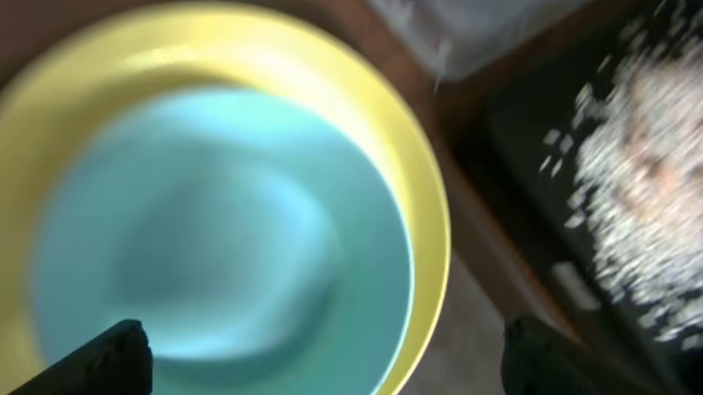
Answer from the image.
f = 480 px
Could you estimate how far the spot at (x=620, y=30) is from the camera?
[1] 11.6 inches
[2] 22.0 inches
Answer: 1
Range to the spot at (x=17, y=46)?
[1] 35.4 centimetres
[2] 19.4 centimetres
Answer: 2
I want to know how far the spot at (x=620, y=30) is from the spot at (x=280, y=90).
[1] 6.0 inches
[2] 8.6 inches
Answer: 2
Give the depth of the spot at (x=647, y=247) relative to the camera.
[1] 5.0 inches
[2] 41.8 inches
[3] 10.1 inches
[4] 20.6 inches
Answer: 3
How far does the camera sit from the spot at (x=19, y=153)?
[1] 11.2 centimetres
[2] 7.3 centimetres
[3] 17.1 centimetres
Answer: 3
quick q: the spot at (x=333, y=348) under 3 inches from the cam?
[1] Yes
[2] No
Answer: 2
